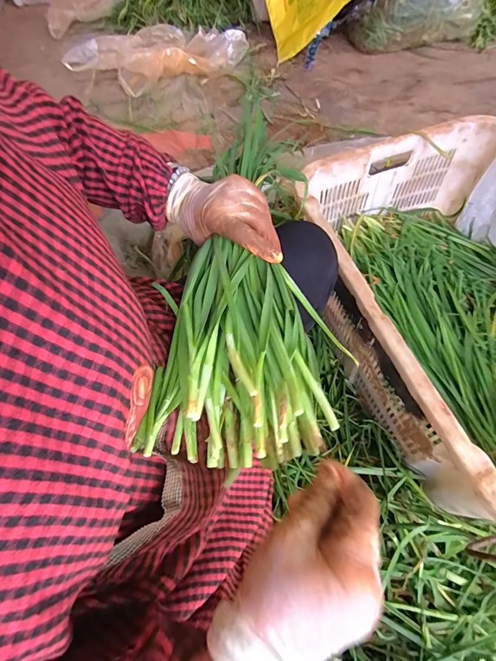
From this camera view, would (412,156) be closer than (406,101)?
Yes

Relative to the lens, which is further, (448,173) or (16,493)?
(448,173)

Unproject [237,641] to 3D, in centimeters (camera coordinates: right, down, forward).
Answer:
(-0.6, 17.1, 18.6)

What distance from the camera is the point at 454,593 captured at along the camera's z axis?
0.526 metres

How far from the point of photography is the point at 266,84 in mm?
1437

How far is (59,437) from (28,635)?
0.097 metres

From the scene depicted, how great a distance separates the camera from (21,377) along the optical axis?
0.172 m

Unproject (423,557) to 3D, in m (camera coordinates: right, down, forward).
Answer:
(0.269, 0.349, 0.519)

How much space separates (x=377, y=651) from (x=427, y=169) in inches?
35.13

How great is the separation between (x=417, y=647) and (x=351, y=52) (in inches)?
79.54

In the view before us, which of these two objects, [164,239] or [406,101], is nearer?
[164,239]

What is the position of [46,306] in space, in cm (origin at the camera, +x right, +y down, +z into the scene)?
(-10.9, -1.3, 18.3)

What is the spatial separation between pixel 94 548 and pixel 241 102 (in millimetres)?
1616

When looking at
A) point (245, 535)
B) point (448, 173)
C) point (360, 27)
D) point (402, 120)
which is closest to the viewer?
point (245, 535)

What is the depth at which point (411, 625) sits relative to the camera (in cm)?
48.1

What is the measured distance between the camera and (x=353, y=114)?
128.3 cm

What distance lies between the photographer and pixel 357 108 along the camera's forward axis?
1305 mm

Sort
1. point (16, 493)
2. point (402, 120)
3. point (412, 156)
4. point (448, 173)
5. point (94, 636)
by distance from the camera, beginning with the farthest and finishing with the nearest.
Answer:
1. point (402, 120)
2. point (448, 173)
3. point (412, 156)
4. point (94, 636)
5. point (16, 493)

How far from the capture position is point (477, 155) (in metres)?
0.750

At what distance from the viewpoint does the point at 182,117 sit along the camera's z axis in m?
1.392

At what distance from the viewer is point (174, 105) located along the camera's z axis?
1.407 meters

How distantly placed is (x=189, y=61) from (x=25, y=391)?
1.747 m

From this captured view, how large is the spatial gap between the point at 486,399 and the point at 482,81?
4.845ft
